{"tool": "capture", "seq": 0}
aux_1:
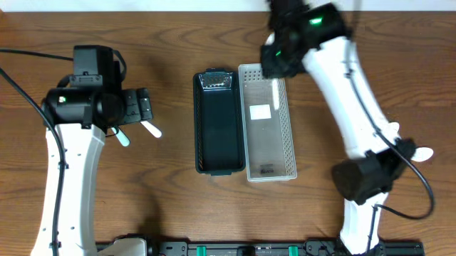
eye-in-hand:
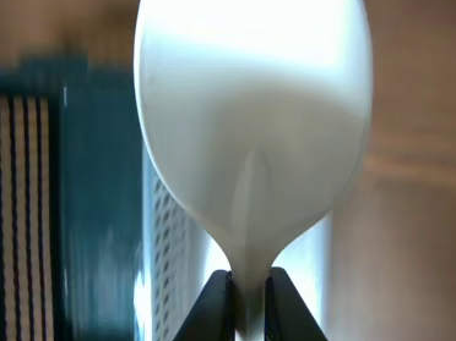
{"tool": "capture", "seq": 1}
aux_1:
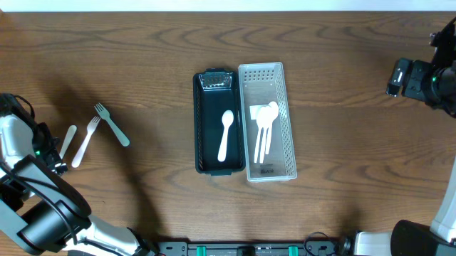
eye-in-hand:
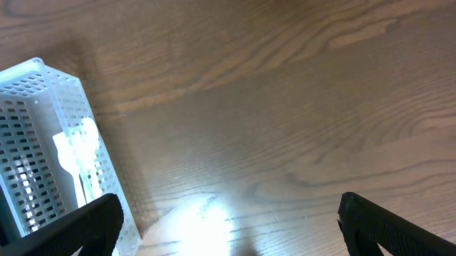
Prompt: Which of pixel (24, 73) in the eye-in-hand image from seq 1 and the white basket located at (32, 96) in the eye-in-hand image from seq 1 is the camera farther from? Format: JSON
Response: {"answer": "white basket located at (32, 96) in the eye-in-hand image from seq 1"}

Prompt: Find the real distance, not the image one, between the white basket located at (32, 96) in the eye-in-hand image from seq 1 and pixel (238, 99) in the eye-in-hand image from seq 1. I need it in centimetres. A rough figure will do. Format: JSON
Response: {"answer_cm": 36}

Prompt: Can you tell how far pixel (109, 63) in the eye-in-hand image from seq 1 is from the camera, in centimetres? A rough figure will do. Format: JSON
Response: {"answer_cm": 41}

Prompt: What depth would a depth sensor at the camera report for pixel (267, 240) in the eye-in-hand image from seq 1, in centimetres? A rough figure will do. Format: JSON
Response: {"answer_cm": 40}

